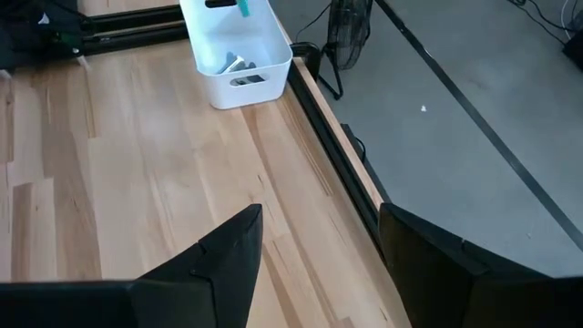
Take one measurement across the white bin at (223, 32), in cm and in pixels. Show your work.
Physical size ≈ 15.7 cm
Opposite edges: (195, 58), (283, 35)
Apparent size = sqrt((283 - 195)^2 + (58 - 35)^2) = 91 px
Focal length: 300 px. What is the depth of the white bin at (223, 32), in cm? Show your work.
Distance = focal length * physical size / apparent size = 300 * 15.7 / 91 = 51.8 cm
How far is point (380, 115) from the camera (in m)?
1.65
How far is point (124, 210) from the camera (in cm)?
37.9
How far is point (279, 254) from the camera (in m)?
0.37
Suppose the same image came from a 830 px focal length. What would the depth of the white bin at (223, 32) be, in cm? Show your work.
Distance = focal length * physical size / apparent size = 830 * 15.7 / 91 = 143.2 cm
